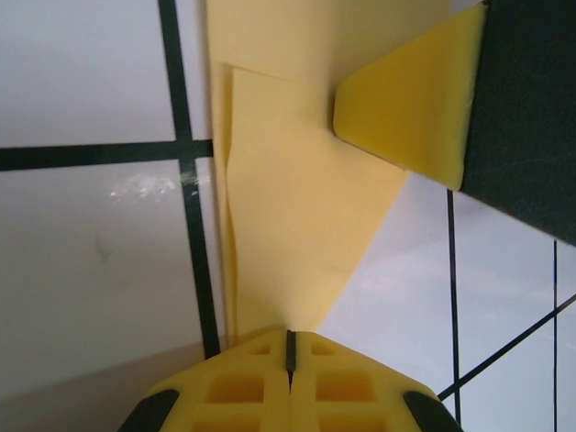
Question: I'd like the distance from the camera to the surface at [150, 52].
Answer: Around 73 mm

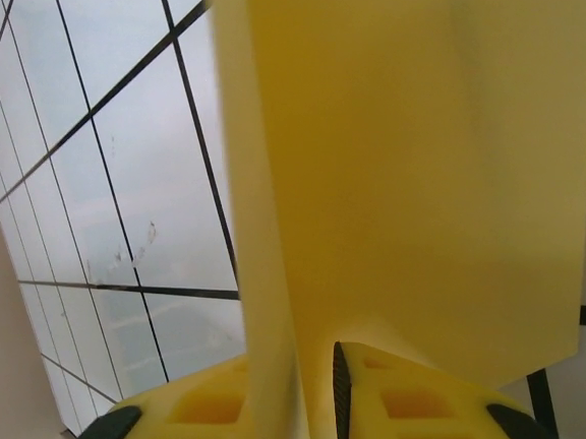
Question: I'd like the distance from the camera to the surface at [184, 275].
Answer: Around 185 mm

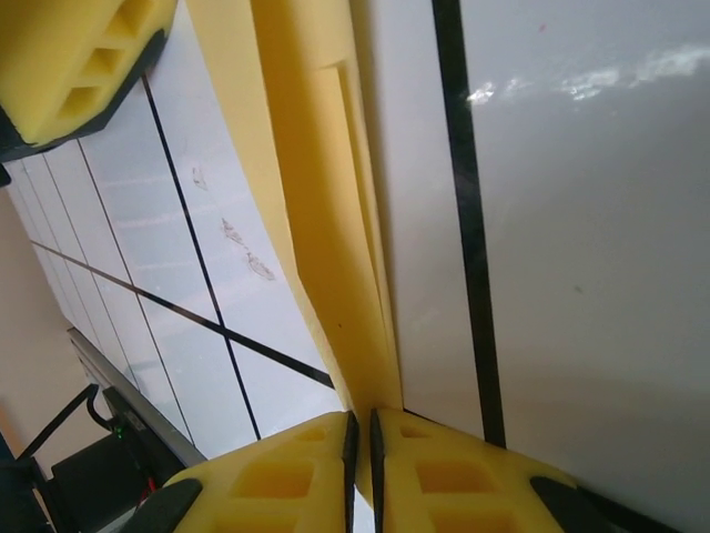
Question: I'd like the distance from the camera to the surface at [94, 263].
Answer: Around 274 mm

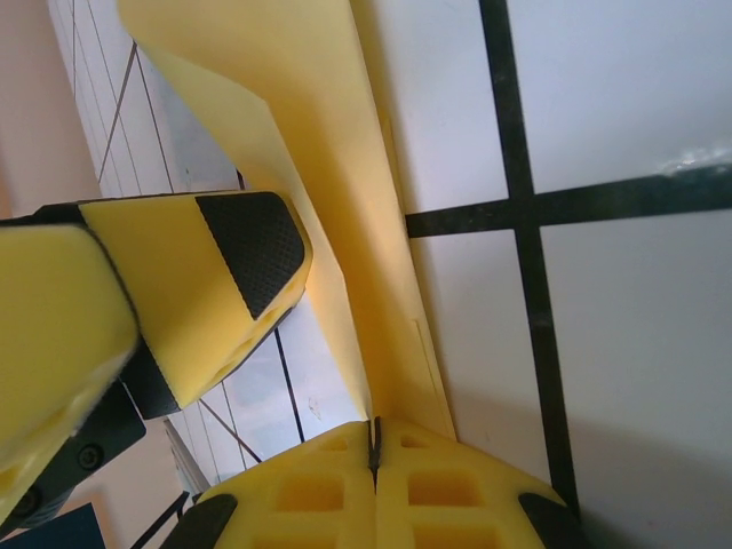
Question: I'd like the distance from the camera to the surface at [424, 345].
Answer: Around 78 mm

